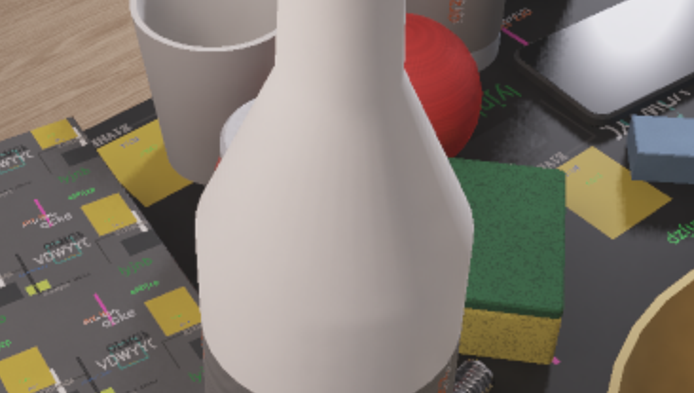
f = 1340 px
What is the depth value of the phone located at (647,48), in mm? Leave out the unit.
725
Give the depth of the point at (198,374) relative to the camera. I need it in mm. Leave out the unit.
482
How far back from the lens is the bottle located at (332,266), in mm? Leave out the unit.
333
